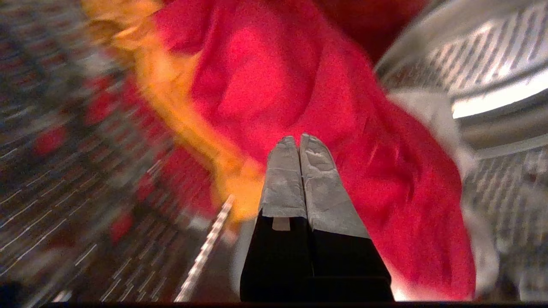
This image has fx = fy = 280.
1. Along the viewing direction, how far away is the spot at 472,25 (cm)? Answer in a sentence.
The spot at 472,25 sits 26.7 centimeters from the camera.
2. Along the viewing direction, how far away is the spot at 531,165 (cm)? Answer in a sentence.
The spot at 531,165 sits 24.3 centimeters from the camera.
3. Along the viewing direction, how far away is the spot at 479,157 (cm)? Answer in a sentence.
The spot at 479,157 sits 26.8 centimeters from the camera.
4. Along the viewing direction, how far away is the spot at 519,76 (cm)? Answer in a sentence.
The spot at 519,76 sits 26.7 centimeters from the camera.
